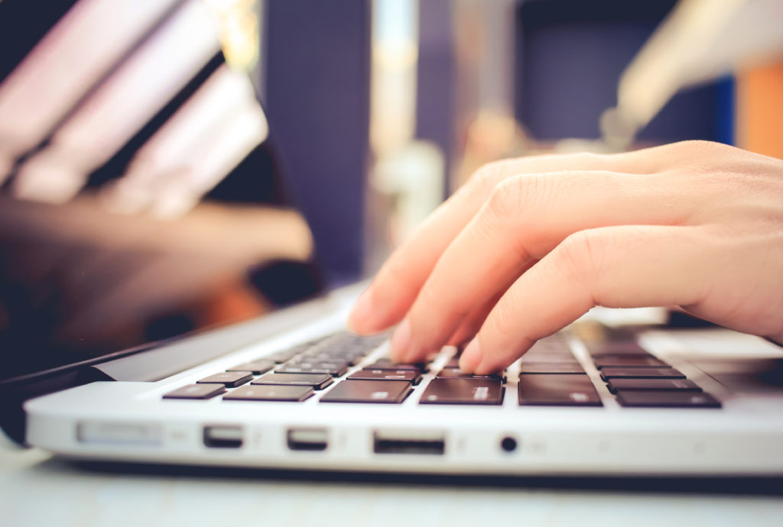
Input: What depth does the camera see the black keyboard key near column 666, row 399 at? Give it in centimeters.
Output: 12 centimeters
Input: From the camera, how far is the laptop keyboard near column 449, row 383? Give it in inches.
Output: 6 inches
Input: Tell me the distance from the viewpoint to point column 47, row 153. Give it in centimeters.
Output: 17 centimeters
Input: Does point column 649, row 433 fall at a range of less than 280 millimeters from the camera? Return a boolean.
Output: true
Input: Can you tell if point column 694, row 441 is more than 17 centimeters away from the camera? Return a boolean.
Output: false
